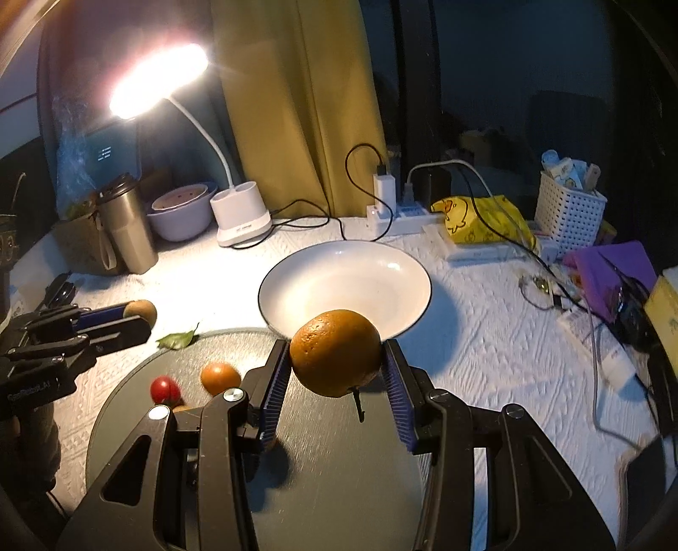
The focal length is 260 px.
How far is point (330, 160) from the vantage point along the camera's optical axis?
39.4cm

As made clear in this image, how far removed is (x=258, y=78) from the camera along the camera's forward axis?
0.29m

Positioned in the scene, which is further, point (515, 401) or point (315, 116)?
point (315, 116)

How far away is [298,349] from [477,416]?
7.4cm

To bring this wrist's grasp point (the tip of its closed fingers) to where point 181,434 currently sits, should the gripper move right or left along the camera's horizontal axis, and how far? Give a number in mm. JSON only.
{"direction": "left", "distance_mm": 49}

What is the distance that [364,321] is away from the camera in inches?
4.40

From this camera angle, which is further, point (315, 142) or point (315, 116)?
point (315, 142)

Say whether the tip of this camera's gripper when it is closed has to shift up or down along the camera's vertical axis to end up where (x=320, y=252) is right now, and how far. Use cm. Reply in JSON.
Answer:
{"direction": "up", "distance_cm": 6.8}

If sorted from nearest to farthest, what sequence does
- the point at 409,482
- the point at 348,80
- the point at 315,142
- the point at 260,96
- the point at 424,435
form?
the point at 424,435 < the point at 409,482 < the point at 348,80 < the point at 260,96 < the point at 315,142

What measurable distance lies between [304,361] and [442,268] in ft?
0.85

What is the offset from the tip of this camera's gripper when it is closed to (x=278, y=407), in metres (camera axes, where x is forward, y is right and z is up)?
(-0.044, -0.022, -0.011)

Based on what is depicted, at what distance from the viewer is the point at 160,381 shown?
175mm

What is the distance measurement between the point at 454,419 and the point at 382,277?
0.793 feet

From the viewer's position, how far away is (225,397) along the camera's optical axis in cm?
7.3

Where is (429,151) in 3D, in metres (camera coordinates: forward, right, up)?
(0.403, 0.166, 0.222)

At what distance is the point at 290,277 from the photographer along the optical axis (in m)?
0.30

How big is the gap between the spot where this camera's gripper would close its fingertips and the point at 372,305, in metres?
0.14

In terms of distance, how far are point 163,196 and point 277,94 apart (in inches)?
12.39

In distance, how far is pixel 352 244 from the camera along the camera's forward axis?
0.33 metres

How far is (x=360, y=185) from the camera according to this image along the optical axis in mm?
409

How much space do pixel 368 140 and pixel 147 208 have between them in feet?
1.37

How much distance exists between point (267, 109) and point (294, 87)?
55mm

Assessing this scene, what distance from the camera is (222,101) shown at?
34.8cm

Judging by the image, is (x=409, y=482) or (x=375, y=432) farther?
(x=375, y=432)

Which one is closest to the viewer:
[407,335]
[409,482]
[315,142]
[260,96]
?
[409,482]

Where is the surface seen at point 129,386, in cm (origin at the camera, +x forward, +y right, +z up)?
(19.3, -21.7, -11.5)

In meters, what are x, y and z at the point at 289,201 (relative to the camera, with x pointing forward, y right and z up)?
(0.467, -0.086, 0.140)
